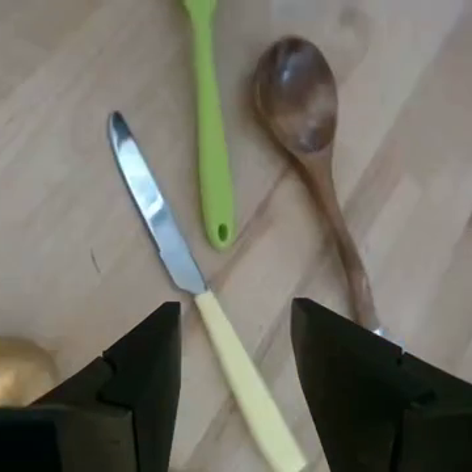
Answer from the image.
best vertical move in the frame to get away from the brown spoon at (x=296, y=98): down
From the jaws, the cream-handled knife at (x=258, y=407) is off to the right as seen in the photo.
To avoid the brown spoon at (x=296, y=98), the gripper should sidestep left.
Toward the cream-handled knife at (x=258, y=407), the brown spoon at (x=296, y=98) must move in the image in this vertical direction: down.
